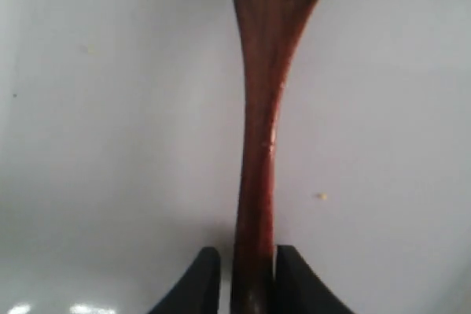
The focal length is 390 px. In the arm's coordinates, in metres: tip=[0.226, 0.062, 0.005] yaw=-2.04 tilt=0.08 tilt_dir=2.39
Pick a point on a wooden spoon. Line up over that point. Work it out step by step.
Wooden spoon: at (271, 24)
Going straight down, the gripper lands at: (247, 275)
Offset right in the picture ~ 0.005 m
Offset up in the picture ~ 0.073 m
Picture right, in the arm's axes = (cos(yaw), sin(yaw)) = (cos(-2.04), sin(-2.04)) = (-0.452, -0.892)
Picture up, in the arm's axes = (-sin(yaw), cos(yaw)) = (0.892, -0.452)
Move = offset right * picture right + offset up * picture up = 0.005 * (-0.452, -0.892) + 0.073 * (0.892, -0.452) = (0.063, -0.037) m
Goal = tip + move = (0.226, 0.062) + (0.063, -0.037) = (0.289, 0.025) m
Distance to move = sqrt(0.063**2 + (-0.037)**2) = 0.073 m
Lined up already (within 0.02 m)? 0.073 >= 0.02, so no
